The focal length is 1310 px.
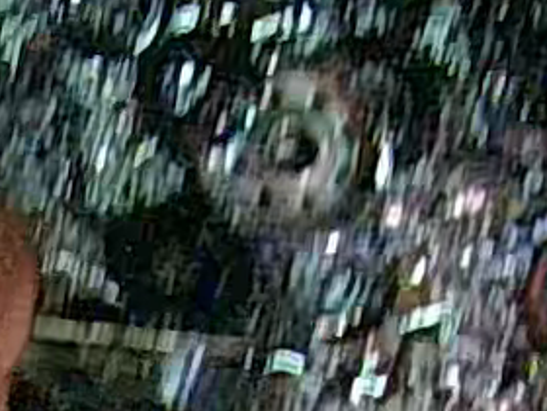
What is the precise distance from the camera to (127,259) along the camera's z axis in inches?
19.17

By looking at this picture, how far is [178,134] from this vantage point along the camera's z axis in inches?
19.23

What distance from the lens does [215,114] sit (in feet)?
1.606

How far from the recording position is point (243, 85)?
1.608 feet

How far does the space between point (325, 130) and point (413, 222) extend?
4.9 cm

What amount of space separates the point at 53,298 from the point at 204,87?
0.317ft

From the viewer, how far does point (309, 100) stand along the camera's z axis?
19.38 inches

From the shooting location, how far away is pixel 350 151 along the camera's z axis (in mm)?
497

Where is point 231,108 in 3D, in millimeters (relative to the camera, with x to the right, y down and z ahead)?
(-16, -36, 490)

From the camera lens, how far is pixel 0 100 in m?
0.472

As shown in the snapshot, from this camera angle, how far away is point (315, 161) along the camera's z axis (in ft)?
1.621

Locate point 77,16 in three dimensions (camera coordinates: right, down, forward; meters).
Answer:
(-0.073, -0.070, 0.480)

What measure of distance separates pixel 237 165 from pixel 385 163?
0.056 meters

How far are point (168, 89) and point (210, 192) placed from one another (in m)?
0.042

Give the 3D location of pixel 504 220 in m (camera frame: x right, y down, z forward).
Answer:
(0.086, 0.005, 0.512)

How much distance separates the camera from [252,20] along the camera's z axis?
491 mm

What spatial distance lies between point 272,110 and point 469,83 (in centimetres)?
7.7

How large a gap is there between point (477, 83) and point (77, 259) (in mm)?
165
